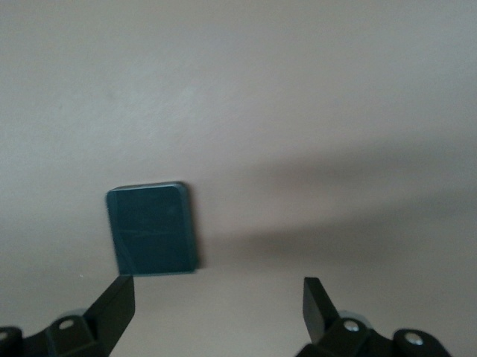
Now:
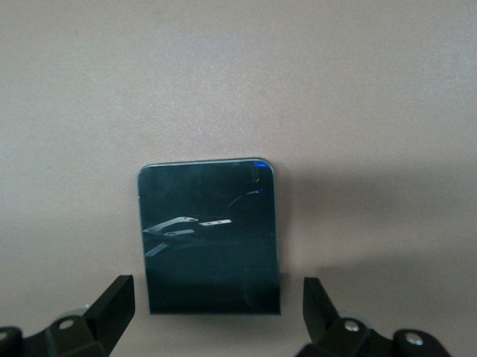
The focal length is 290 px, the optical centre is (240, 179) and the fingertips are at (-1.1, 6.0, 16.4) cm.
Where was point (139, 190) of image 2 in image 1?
[107, 207]
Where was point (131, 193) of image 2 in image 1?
[101, 207]
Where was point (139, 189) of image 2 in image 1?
[107, 206]
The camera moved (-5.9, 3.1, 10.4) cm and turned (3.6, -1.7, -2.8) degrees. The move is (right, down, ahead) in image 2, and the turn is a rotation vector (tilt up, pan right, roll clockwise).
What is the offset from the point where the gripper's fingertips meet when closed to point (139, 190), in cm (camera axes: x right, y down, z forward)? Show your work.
Match in image 1: (107, 207)
Lens distortion: small
With the camera's turn undone = (107, 207) rotated by (-3.6, 1.7, 2.8) degrees = (115, 219)
Shift in y = 219 - 190 = 29 px
Pixels from centre = 219 - 179 = 40 px
Depth = (focal length * move down - pixels from centre * move ahead) / shift = (290 * 3.1 - 40 * 10.4) / 29 = (899 - 416) / 29 = 483 / 29 = 16.7 cm
Right of the camera = (x - centre x) * depth / focal length = (139 - 240) * 16.7 / 290 = -5.8 cm
Down from the camera = (y - centre y) * depth / focal length = (190 - 179) * 16.7 / 290 = 0.6 cm
From the fingertips = (right, down, depth) - fingertips = (-5.8, 0.6, 16.7) - (-1.1, 6.0, 16.4) = (-4.7, -5.4, 0.3) cm
Between the fingers? no
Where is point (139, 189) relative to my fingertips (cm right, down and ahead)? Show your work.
Match in image 1: (107, 206)
Lens distortion: small
With the camera's turn undone = (107, 206) rotated by (-3.6, 1.7, 2.8) degrees = (115, 218)
Shift in y = 218 - 189 = 29 px
Pixels from centre = 218 - 179 = 39 px
Depth = (focal length * move down - pixels from centre * move ahead) / shift = (290 * 3.1 - 39 * 10.4) / 29 = (899 - 405.6) / 29 = 493.4 / 29 = 17.0 cm
Right of the camera = (x - centre x) * depth / focal length = (139 - 240) * 17.0 / 290 = -5.9 cm
Down from the camera = (y - centre y) * depth / focal length = (189 - 179) * 17.0 / 290 = 0.6 cm
From the fingertips = (right, down, depth) - fingertips = (-5.9, 0.6, 17.0) - (-1.1, 6.0, 16.4) = (-4.8, -5.4, 0.6) cm
Between the fingers? no
